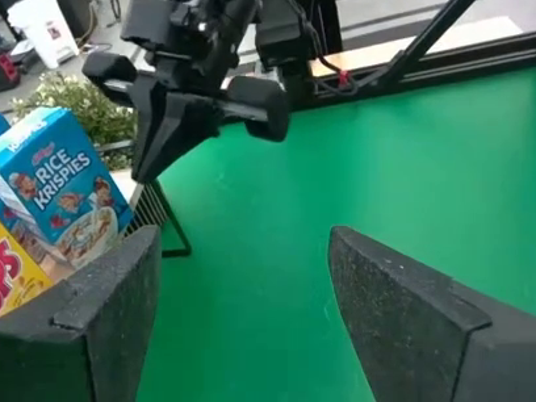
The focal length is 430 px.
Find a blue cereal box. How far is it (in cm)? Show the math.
Position in the image: (41, 167)
Endpoints: (21, 217), (98, 158)
Apparent size = √((98 - 21)² + (217 - 158)²) = 97 px
True size ≈ 7.4 cm
Distance = focal length × true size / apparent size = 430 × 7.4 / 97 = 32.8 cm
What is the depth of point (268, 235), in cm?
51.9
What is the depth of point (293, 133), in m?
0.659
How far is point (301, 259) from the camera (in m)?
0.479
